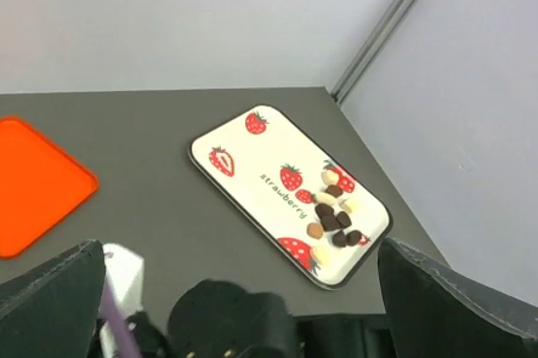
**Quick check: the white strawberry-print tray wider than 18 centimetres? Return a boolean.**
True

**Measure how far the chocolate @ (329, 220) and the white strawberry-print tray @ (259, 158) are from each other. I need it in cm.**
17.1

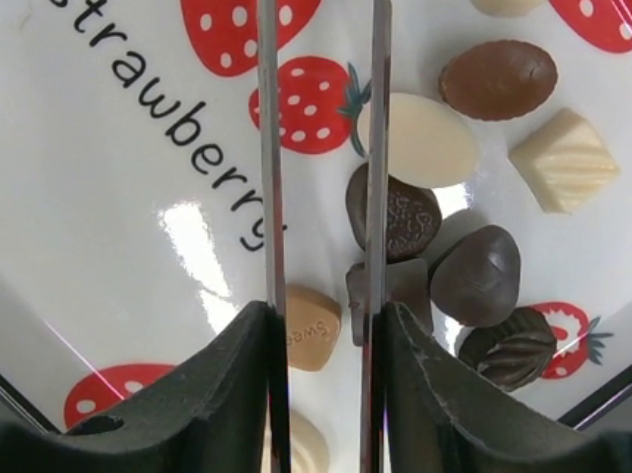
**Quick check: the chocolate @ (500, 80) wider than 6 centimetres? Return a boolean.**
False

**Measure how far the chocolate @ (500, 80) and the white strawberry-print tray @ (66, 178) are from each other. I need it in cm.**
14.4

